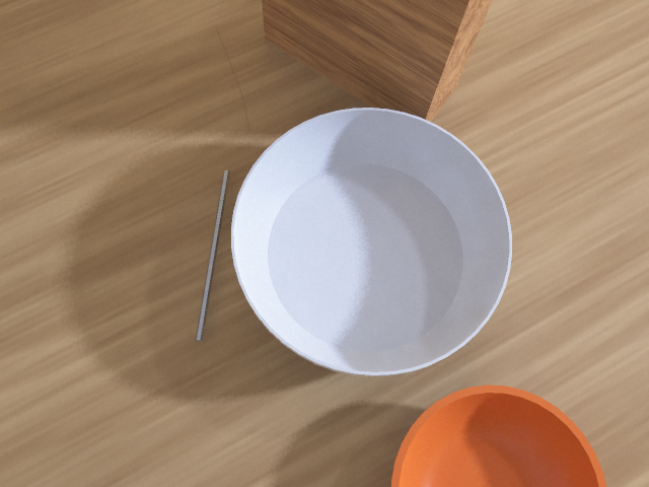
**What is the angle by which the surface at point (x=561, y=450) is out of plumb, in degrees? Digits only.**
36

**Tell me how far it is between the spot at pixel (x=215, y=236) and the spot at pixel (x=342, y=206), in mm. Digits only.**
59

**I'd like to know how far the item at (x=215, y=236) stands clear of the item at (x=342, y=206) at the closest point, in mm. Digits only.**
20

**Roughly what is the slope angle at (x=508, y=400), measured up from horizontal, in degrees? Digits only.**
65

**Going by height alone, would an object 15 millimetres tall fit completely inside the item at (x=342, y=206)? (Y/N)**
Y

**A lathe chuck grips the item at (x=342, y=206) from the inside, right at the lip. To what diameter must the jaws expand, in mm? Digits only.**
112

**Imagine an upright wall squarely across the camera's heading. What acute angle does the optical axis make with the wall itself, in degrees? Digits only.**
18

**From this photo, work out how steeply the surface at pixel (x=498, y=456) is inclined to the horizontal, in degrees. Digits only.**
0

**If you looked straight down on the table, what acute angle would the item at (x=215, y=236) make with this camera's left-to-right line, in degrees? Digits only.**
84

